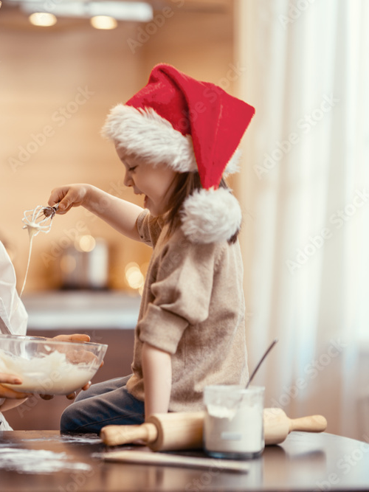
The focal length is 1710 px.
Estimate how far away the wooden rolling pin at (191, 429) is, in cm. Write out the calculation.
Opposite edges: (100, 436), (327, 422)
Physical size ≈ 36.8 cm
Size in the image = √((327 - 100)² + (436 - 422)²) = 227 px
Distance = focal length × physical size / size in the image = 1710 × 36.8 / 227 = 277.2 cm
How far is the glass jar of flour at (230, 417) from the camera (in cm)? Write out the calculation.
Opposite edges: (233, 385), (233, 458)
Physical size ≈ 11.7 cm
Size in the image = 458 - 385 = 73 px
Distance = focal length × physical size / size in the image = 1710 × 11.7 / 73 = 274.1 cm
